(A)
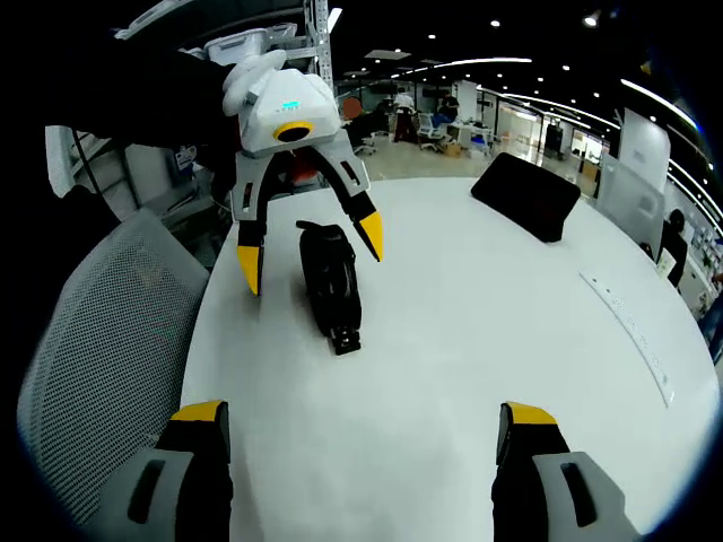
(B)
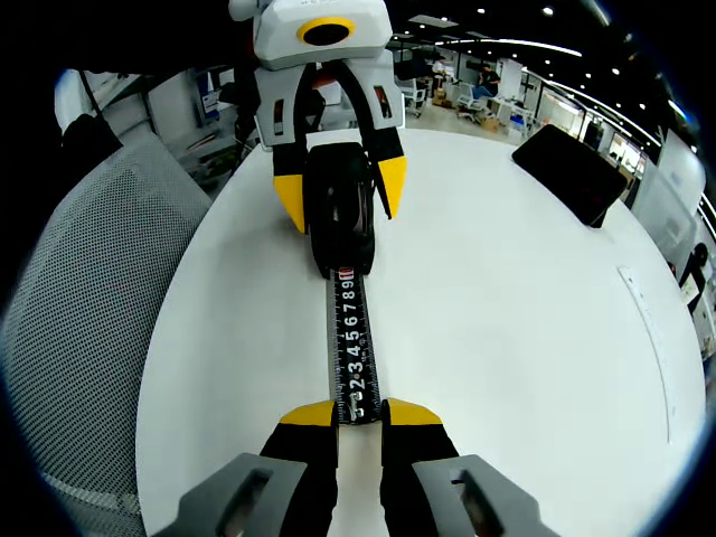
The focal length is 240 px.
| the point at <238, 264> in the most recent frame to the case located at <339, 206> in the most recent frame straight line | 0.12 m |
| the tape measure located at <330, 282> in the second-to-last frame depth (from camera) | 0.20 m |
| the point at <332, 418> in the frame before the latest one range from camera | 0.17 m |
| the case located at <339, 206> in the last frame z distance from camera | 0.15 m |
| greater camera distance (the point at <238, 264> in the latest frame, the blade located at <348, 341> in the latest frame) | the point at <238, 264> in the latest frame |
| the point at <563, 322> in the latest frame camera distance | 0.15 m |
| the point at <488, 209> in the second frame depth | 0.24 m |
